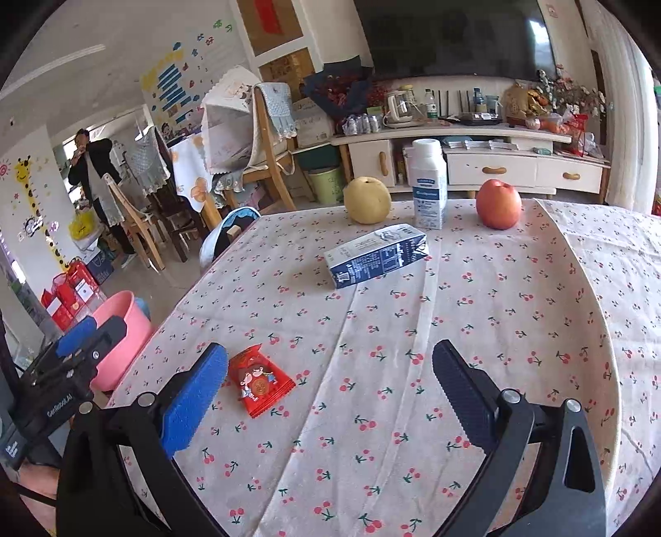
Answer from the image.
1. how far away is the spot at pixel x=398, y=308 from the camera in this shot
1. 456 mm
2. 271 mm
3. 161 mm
2
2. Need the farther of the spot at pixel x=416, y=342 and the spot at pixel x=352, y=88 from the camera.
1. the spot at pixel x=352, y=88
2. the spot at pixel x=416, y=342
1
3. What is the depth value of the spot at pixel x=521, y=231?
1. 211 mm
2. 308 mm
2
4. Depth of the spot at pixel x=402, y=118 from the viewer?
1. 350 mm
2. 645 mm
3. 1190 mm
3
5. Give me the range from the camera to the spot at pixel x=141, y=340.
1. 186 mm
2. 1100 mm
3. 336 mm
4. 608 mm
3
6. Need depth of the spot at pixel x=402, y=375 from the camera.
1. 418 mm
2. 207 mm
2
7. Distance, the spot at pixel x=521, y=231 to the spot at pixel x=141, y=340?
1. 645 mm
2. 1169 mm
1
